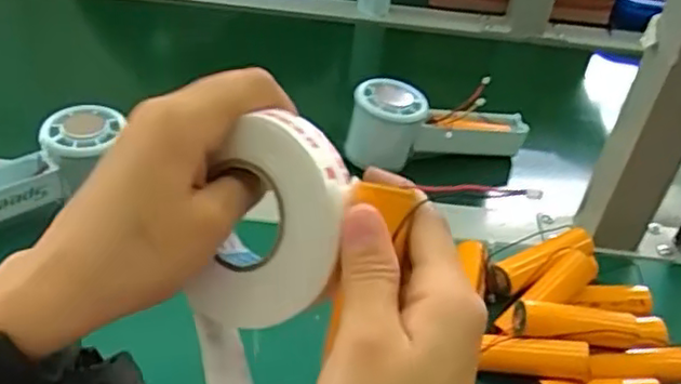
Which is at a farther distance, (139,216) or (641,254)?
(641,254)

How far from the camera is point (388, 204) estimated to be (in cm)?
24.7

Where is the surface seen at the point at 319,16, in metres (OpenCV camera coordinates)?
(-0.024, -0.199, 0.792)

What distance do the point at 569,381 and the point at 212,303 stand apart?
23.4 centimetres

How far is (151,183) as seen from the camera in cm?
24.7

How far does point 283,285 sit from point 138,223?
5.7cm

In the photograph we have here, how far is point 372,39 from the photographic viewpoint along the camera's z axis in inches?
32.14

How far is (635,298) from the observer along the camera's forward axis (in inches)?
18.15

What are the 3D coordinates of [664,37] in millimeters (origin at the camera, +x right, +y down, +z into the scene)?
(199, -95, 433)

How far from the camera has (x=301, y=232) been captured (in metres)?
0.254

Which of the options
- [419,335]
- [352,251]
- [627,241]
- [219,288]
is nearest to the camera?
[419,335]

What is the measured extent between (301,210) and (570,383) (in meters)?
0.234

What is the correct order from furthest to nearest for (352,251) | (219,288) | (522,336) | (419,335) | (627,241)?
(627,241), (522,336), (219,288), (352,251), (419,335)

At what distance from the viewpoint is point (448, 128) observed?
56.9cm

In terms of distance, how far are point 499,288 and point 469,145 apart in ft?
0.555

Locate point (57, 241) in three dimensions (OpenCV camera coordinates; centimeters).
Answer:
(-10.1, 1.8, 24.5)

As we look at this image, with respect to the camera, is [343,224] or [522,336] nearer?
[343,224]

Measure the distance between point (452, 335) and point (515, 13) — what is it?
64.2 cm

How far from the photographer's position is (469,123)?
0.579m

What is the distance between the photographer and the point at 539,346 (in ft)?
1.339

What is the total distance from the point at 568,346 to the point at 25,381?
294mm

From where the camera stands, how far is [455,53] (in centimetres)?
83.4

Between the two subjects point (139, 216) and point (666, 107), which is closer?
point (139, 216)
